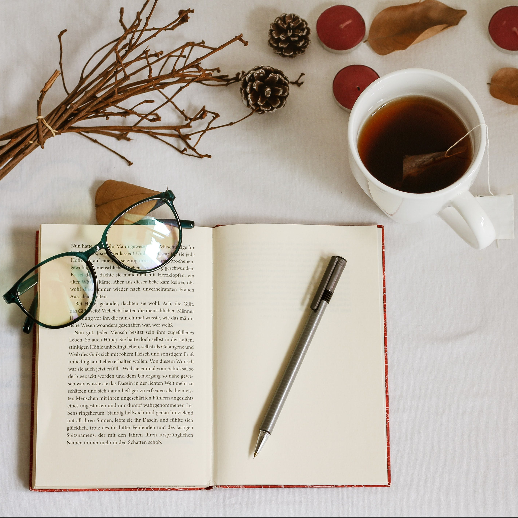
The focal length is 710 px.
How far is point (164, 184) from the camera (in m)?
0.521
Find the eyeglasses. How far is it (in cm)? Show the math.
Position in the image: (76, 273)
Edges: (24, 312), (176, 214)
Apparent span = sqrt((176 - 24)^2 + (312 - 214)^2) = 181 px
True span ≈ 12.7 cm
Depth = focal length * true span / apparent span = 710 * 12.7 / 181 = 49.8 cm
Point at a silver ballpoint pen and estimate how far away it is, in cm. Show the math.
Position in the image: (300, 348)
Edges: (254, 457), (339, 257)
Apparent span = sqrt((339 - 254)^2 + (457 - 257)^2) = 217 px
True span ≈ 15.1 cm
Depth = focal length * true span / apparent span = 710 * 15.1 / 217 = 49.4 cm
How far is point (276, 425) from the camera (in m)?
0.493
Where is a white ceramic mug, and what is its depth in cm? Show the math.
Position in the image: (442, 199)
Edges: (390, 73), (473, 247)
Apparent span = sqrt((473 - 390)^2 + (247 - 73)^2) = 193 px
True span ≈ 12.4 cm
Depth = focal length * true span / apparent span = 710 * 12.4 / 193 = 45.6 cm
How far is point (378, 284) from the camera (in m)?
0.508
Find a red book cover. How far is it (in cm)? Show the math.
Position in the image: (226, 486)
Edges: (29, 458), (386, 377)
Apparent span = sqrt((386 - 29)^2 + (458 - 377)^2) = 366 px
True span ≈ 25.3 cm
Depth = focal length * true span / apparent span = 710 * 25.3 / 366 = 49.1 cm
